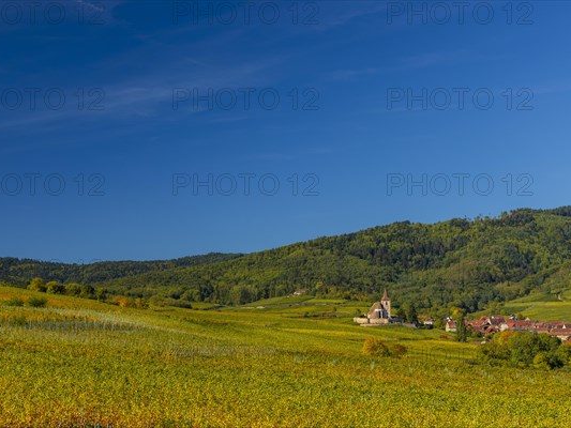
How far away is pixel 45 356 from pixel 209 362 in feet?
42.0

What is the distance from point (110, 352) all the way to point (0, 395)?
24.2 metres

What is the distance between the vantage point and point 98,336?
60784 mm

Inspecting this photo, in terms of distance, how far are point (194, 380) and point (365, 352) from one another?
4170 cm

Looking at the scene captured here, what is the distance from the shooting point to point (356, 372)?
48.8 metres

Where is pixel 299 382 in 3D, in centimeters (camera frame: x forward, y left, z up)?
(3923, -90, -1089)

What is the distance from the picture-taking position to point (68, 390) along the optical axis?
28.8m

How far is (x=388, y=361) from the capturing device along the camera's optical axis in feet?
206

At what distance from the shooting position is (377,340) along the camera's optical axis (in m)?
77.5

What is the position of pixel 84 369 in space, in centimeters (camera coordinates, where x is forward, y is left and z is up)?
(3706, 1233, -955)

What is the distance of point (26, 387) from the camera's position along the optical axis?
28.7 m

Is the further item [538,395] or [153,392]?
[538,395]

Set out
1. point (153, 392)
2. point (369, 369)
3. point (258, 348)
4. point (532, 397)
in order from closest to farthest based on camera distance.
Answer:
point (153, 392), point (532, 397), point (369, 369), point (258, 348)

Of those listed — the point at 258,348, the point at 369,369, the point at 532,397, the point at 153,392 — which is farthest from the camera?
the point at 258,348

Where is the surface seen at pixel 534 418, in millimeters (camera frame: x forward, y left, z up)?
(31703, -12889, -10648)

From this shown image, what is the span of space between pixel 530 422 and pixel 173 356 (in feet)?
98.2

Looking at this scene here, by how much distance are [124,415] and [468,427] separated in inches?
581

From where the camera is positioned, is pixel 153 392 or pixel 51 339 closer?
pixel 153 392

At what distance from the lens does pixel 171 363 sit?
4564 cm

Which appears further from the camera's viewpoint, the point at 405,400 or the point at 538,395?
the point at 538,395

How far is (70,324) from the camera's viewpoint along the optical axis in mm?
68741

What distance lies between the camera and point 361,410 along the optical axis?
28.9 metres

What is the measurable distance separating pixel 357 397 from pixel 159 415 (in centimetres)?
1427
